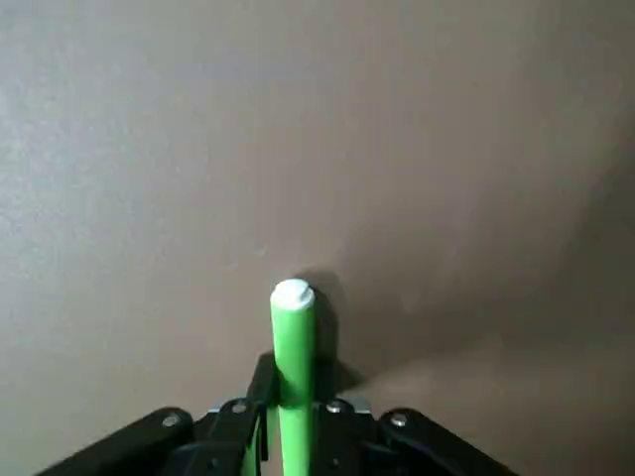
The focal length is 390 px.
depth to the spot at <370, 25>	11 centimeters
depth at the green marker at pixel <293, 371>	14 centimeters
the spot at <609, 330> distance from viewpoint	15 centimeters
the spot at <194, 356> distance from viewpoint	15 centimeters
farther target (the spot at <63, 345>, the spot at <253, 26>)	the spot at <63, 345>
the green marker at pixel <293, 371> distance from the spot at <32, 262>	10 centimeters
straight-line distance the spot at <253, 26> to the spot at <522, 263>	12 centimeters
camera depth of the spot at <522, 263>	14 centimeters
